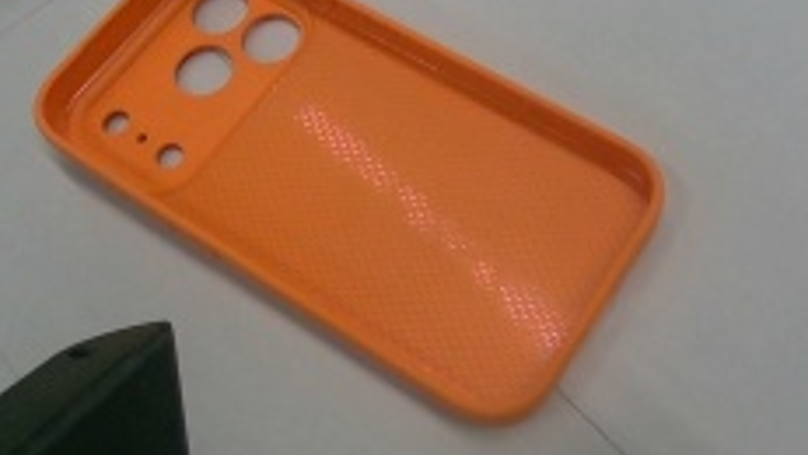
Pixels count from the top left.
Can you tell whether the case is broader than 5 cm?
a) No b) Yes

b

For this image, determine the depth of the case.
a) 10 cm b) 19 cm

b

